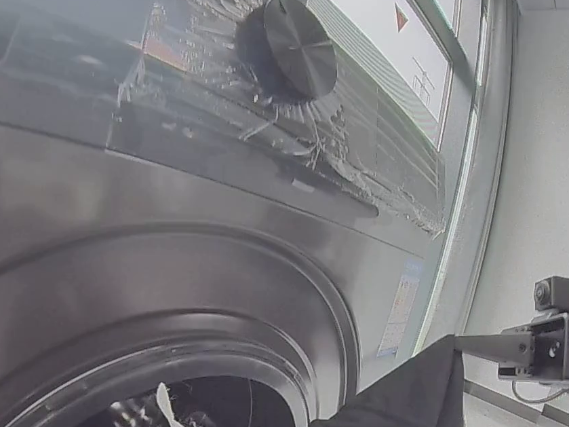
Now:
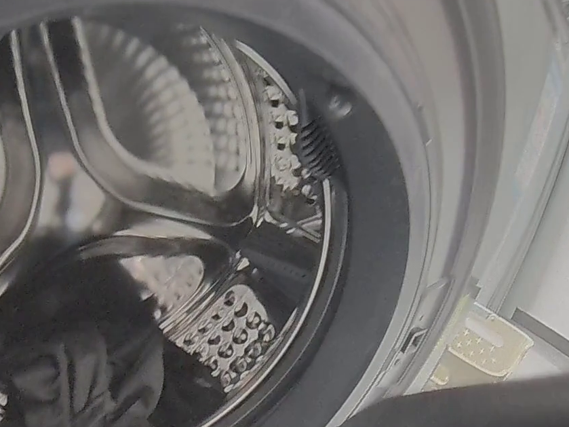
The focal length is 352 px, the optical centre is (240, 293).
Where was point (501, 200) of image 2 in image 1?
[365, 371]
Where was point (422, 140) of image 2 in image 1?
[284, 379]
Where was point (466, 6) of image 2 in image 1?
[307, 303]
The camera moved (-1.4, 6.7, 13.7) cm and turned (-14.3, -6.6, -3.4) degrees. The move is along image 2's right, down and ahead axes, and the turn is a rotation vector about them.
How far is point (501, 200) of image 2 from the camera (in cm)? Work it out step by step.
In image 1: (365, 371)
Lens distortion: too large to triangulate
Depth ≈ 20.6 cm
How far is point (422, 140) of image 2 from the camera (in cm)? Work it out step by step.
In image 1: (284, 379)
Lens distortion: too large to triangulate
Depth ≈ 13.2 cm
